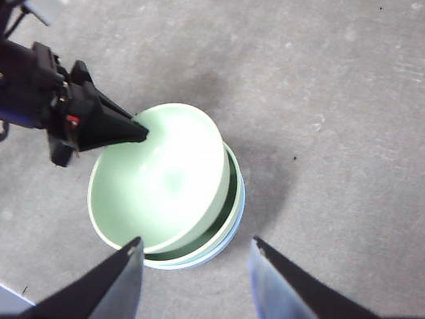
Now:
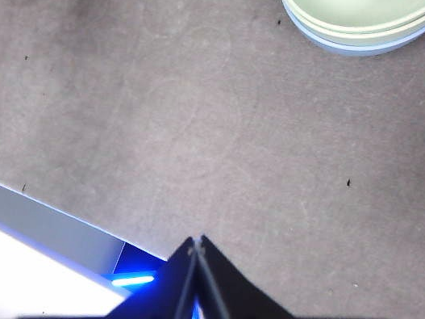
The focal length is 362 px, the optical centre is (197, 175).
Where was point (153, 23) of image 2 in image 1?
hidden
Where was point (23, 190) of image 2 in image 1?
[24, 293]
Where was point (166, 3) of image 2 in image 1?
hidden
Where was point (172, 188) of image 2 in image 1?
[184, 303]
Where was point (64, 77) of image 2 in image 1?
hidden
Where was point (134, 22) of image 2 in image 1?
hidden
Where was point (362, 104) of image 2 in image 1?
[376, 236]
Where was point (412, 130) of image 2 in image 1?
out of view
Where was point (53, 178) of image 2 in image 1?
[59, 283]
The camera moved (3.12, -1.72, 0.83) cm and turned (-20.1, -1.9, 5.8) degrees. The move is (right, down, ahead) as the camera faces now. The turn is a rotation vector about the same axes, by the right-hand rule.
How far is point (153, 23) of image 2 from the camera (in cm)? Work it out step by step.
Same point in image 1: hidden, so can't triangulate
Depth ≈ 39.6 cm
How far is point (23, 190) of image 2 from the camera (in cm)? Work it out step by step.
Same point in image 1: (24, 293)
Lens distortion: small
With the camera's turn undone = (24, 293) rotated by (20.1, 1.9, -5.8) degrees = (53, 176)
Parallax in x = 53 - 23 = 30 px
Pixels from centre = 53 - 197 = -144 px
Depth = (focal length × move right - pixels from centre × move ahead) / parallax = (362 × 3.12 - (-144) × 0.83) / 30 = (1129.44 - (-119.52)) / 30 = 1248.96 / 30 = 41.6 cm
